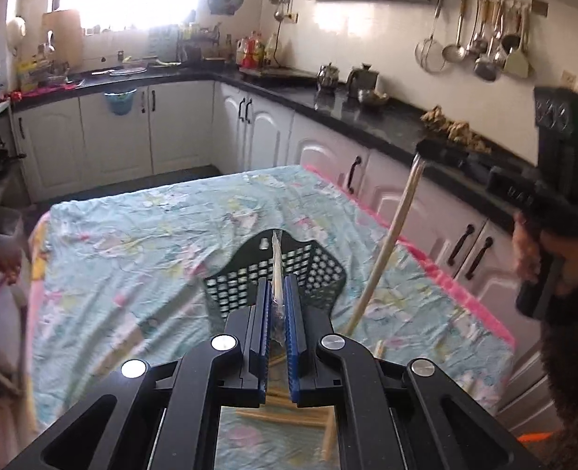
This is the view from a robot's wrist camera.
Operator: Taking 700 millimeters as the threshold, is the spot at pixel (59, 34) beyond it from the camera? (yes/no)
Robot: yes
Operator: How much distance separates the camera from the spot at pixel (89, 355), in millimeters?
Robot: 311 millimeters
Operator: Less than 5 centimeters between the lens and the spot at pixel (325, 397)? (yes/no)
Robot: no
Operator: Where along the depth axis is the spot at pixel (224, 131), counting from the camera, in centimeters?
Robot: 159.2 centimeters
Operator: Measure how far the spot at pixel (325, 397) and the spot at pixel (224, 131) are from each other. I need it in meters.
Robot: 1.701 meters
